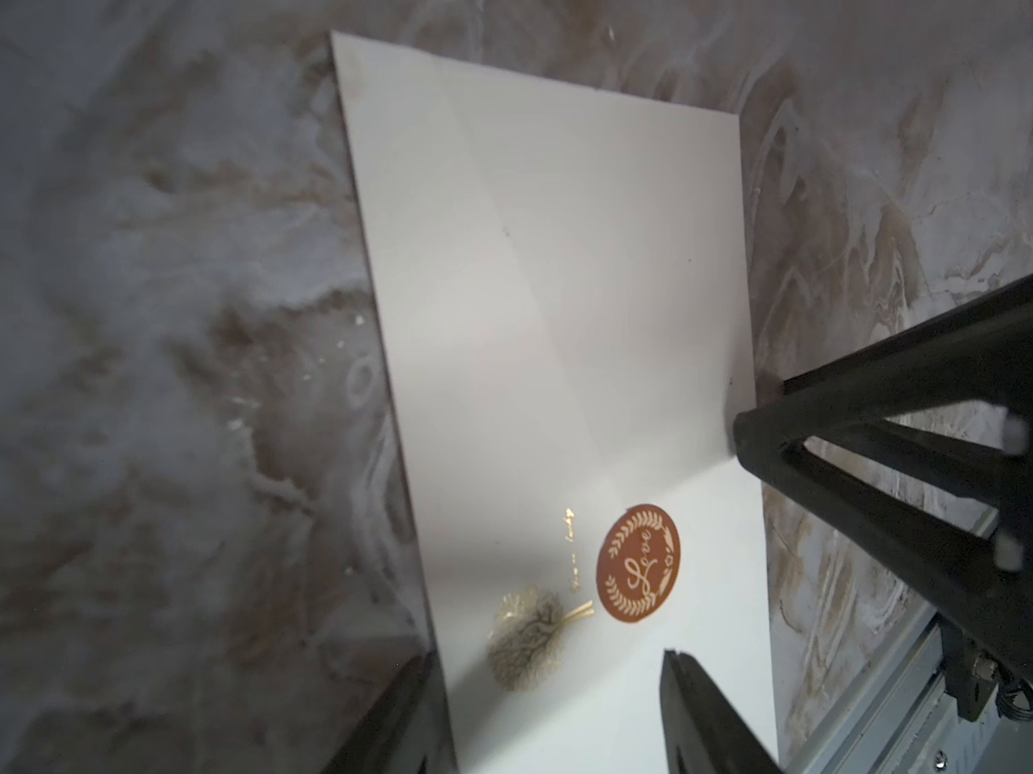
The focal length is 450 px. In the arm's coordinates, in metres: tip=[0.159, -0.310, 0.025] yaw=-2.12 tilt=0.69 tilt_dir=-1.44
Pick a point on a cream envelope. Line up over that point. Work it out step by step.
Cream envelope: pixel (549, 200)
Going straight down, the gripper lands at: (519, 645)
Offset right in the picture: about 0.009 m
Offset up in the picture: about 0.098 m
Picture right, in the arm's axes = (cos(yaw), sin(yaw)) = (cos(-2.12), sin(-2.12)) = (-0.522, -0.853)
Picture up, in the arm's axes = (-sin(yaw), cos(yaw)) = (0.853, -0.522)
Move = offset right * picture right + offset up * picture up = 0.009 * (-0.522, -0.853) + 0.098 * (0.853, -0.522) = (0.079, -0.059) m
Goal = tip + move = (0.159, -0.310) + (0.079, -0.059) = (0.238, -0.369) m
Distance to move = sqrt(0.079^2 + (-0.059)^2) = 0.099 m
Lined up already (within 0.02 m)? 0.099 >= 0.02, so no
